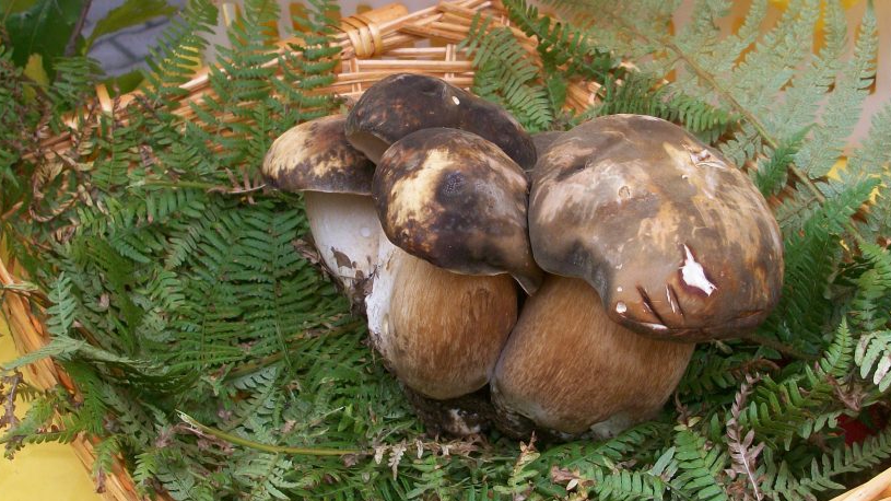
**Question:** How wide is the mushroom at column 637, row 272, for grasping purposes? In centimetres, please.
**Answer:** 9.7 cm

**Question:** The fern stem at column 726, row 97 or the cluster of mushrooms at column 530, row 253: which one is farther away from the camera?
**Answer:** the fern stem

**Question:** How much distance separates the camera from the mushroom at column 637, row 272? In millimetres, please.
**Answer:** 421 mm

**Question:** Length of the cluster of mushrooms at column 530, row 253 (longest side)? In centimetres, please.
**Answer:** 22.2 cm

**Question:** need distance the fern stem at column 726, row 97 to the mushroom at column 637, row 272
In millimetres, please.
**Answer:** 221 mm

